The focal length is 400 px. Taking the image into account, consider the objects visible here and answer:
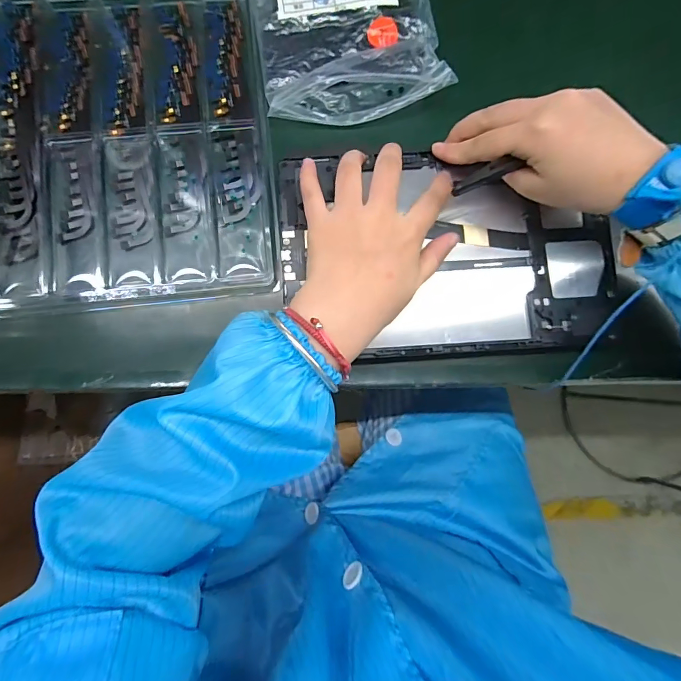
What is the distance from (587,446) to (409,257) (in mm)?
1111

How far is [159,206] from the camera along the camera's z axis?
295 mm

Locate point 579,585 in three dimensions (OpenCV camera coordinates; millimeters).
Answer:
(547, 559, 1058)

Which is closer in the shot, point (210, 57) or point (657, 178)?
point (657, 178)

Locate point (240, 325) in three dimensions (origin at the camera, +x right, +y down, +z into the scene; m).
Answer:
(-0.060, -0.010, 0.234)

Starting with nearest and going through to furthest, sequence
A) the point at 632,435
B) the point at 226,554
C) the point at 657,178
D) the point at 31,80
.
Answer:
the point at 657,178 → the point at 31,80 → the point at 226,554 → the point at 632,435

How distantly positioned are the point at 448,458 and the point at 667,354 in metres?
0.230

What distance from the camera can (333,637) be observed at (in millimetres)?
268

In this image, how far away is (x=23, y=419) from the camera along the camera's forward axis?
2.463ft

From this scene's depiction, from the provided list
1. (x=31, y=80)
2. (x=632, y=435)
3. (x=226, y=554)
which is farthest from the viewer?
(x=632, y=435)

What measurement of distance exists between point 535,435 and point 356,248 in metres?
1.046

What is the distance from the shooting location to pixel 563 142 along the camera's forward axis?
24.0 cm

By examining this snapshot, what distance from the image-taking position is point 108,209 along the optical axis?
29.0 centimetres

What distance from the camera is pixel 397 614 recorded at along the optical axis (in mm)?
273

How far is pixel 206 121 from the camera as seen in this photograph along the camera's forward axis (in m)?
0.303

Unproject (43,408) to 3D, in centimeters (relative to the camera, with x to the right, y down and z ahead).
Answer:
(-59.5, 13.1, 76.7)

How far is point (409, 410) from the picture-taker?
0.522 m

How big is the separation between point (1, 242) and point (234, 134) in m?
0.199

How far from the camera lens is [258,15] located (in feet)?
1.013

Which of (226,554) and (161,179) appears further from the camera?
(226,554)

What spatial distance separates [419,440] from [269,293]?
280mm

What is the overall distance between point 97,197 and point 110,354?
12.2 cm
